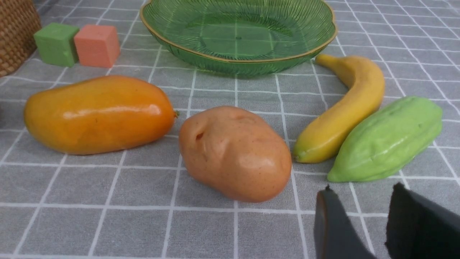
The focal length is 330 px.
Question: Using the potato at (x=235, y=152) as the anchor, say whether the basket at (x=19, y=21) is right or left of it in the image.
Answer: left

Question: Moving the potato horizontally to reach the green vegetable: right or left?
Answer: right

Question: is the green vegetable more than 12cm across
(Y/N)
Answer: N

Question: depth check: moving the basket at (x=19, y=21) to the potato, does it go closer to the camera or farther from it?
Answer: closer

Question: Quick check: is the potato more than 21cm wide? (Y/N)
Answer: N

